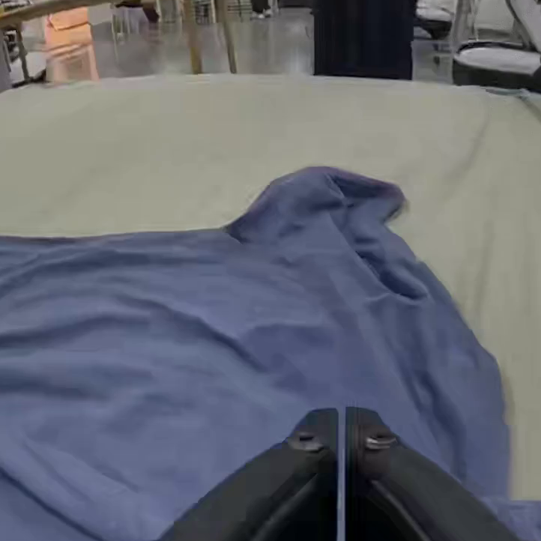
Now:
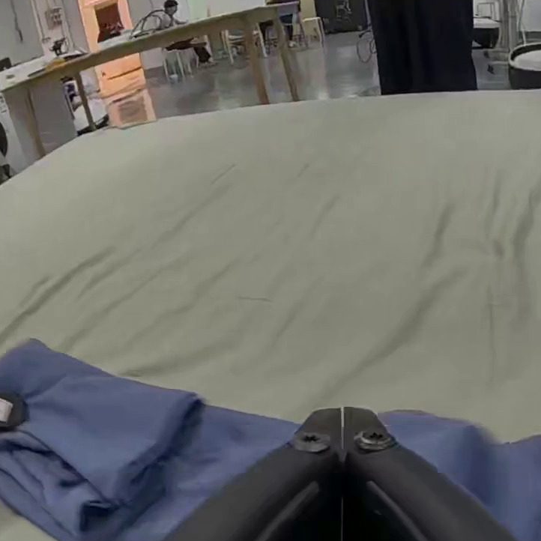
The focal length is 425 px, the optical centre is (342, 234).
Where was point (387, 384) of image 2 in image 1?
[226, 395]
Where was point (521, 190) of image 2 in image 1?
[423, 191]
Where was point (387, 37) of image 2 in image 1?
[325, 16]
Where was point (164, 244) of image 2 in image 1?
[47, 217]
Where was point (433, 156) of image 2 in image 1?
[339, 145]
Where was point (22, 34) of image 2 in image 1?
out of view
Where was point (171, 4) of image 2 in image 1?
out of view
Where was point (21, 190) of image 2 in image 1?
out of view
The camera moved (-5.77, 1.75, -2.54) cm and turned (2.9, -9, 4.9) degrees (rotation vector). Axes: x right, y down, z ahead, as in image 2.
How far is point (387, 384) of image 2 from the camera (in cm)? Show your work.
Match in image 1: (226, 395)
Lens distortion: too large to triangulate
Depth: about 29.0 cm
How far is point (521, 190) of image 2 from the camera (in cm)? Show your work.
Match in image 1: (423, 191)
Lens distortion: too large to triangulate
Depth: about 51.1 cm
